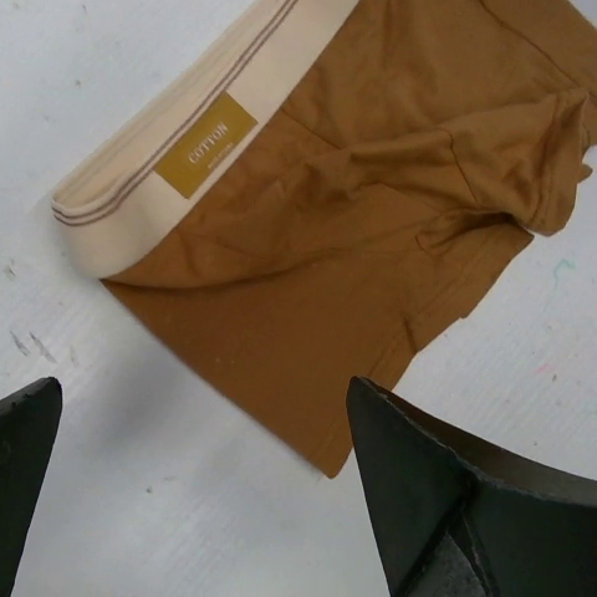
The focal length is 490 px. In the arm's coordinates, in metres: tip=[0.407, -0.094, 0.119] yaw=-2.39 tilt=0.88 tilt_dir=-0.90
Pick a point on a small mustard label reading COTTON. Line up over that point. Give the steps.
Small mustard label reading COTTON: at (222, 127)
Spot straight below the gripper: (193, 357)
Offset right in the image ≈ 0.014 m
Offset up in the image ≈ 0.121 m
Image right, in the arm's axes = (cos(yaw), sin(yaw)) = (cos(-2.39), sin(-2.39)) = (-0.731, -0.683)
Image up, in the arm's axes = (-sin(yaw), cos(yaw)) = (0.683, -0.731)
Move = offset right * image right + offset up * image up = 0.014 * (-0.731, -0.683) + 0.121 * (0.683, -0.731) = (0.072, -0.098) m
New position = tip + move = (0.407, -0.094) + (0.072, -0.098) = (0.479, -0.192) m
Distance to move = sqrt(0.072^2 + (-0.098)^2) = 0.122 m
Lined up before moving (within 0.02 m)? 0.122 >= 0.02, so no
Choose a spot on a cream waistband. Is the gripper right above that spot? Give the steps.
Cream waistband: at (122, 199)
Spot straight below the gripper: (193, 357)
Offset right in the image ≈ -0.037 m
Offset up in the image ≈ 0.081 m
Image right, in the arm's axes = (cos(yaw), sin(yaw)) = (cos(-2.39), sin(-2.39)) = (-0.731, -0.683)
Image up, in the arm's axes = (-sin(yaw), cos(yaw)) = (0.683, -0.731)
Move = offset right * image right + offset up * image up = -0.037 * (-0.731, -0.683) + 0.081 * (0.683, -0.731) = (0.082, -0.034) m
New position = tip + move = (0.407, -0.094) + (0.082, -0.034) = (0.489, -0.128) m
Distance to move = sqrt(0.082^2 + (-0.034)^2) = 0.089 m
Lined up (within 0.02 m)? 0.089 >= 0.02, so no
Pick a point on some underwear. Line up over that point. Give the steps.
Underwear: at (321, 198)
Spot straight below the gripper: (193, 357)
Offset right in the image ≈ 0.067 m
Offset up in the image ≈ 0.083 m
Image right, in the arm's axes = (cos(yaw), sin(yaw)) = (cos(-2.39), sin(-2.39)) = (-0.731, -0.683)
Image up, in the arm's axes = (-sin(yaw), cos(yaw)) = (0.683, -0.731)
Move = offset right * image right + offset up * image up = 0.067 * (-0.731, -0.683) + 0.083 * (0.683, -0.731) = (0.008, -0.106) m
New position = tip + move = (0.407, -0.094) + (0.008, -0.106) = (0.415, -0.200) m
Distance to move = sqrt(0.008^2 + (-0.106)^2) = 0.106 m
Lined up before moving (within 0.02 m)? 0.106 >= 0.02, so no
